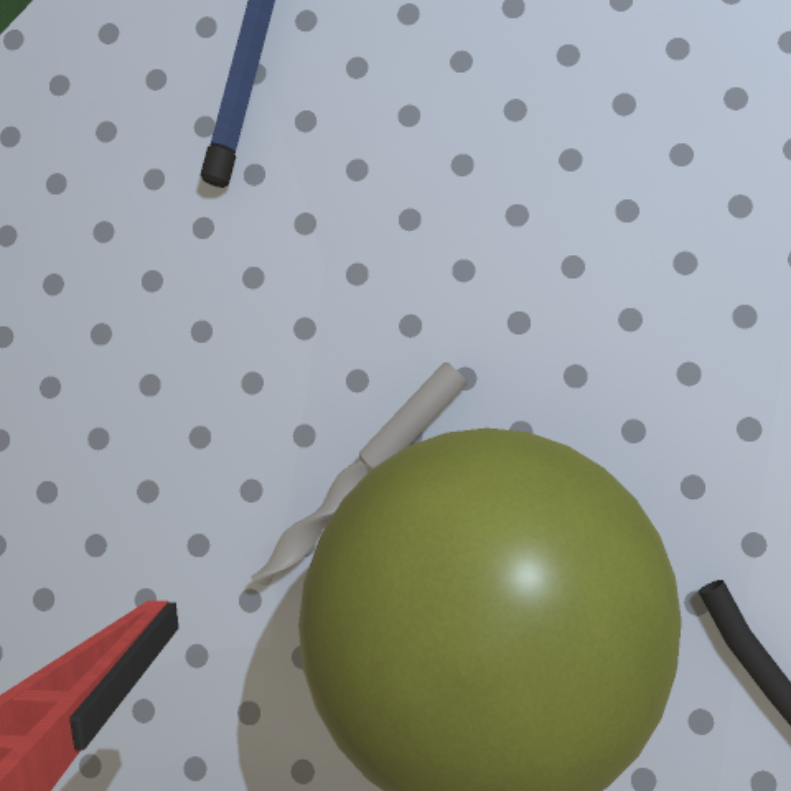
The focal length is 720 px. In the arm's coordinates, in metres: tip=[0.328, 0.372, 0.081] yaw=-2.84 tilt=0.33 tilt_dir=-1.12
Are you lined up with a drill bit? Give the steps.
Drill bit: pixel (369, 455)
Spot straight below the gripper: (499, 619)
Error right in the image ~ -0.035 m
Error up in the image ~ 0.022 m
Image right, in the arm's axes = (cos(yaw), sin(yaw)) = (cos(-2.84), sin(-2.84)) = (-0.955, -0.297)
Image up, in the arm's axes = (-sin(yaw), cos(yaw)) = (0.297, -0.955)
Move = error right * image right + error up * image up = -0.035 * (-0.955, -0.297) + 0.022 * (0.297, -0.955) = (0.040, -0.011) m
Goal = tip + move = (0.328, 0.372) + (0.040, -0.011) = (0.368, 0.361) m
Distance to move = sqrt(0.040**2 + (-0.011)**2) = 0.041 m
Lined up (within 0.02 m)? 0.041 >= 0.02, so no
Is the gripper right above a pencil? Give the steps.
Pencil: pixel (236, 94)
Spot straight below the gripper: (499, 619)
Error right in the image ~ -0.073 m
Error up in the image ~ 0.115 m
Image right, in the arm's axes = (cos(yaw), sin(yaw)) = (cos(-2.84), sin(-2.84)) = (-0.955, -0.297)
Image up, in the arm's axes = (-sin(yaw), cos(yaw)) = (0.297, -0.955)
Move = error right * image right + error up * image up = -0.073 * (-0.955, -0.297) + 0.115 * (0.297, -0.955) = (0.104, -0.088) m
Goal = tip + move = (0.328, 0.372) + (0.104, -0.088) = (0.432, 0.284) m
Distance to move = sqrt(0.104**2 + (-0.088)**2) = 0.136 m
Lined up (within 0.02 m)? 0.136 >= 0.02, so no
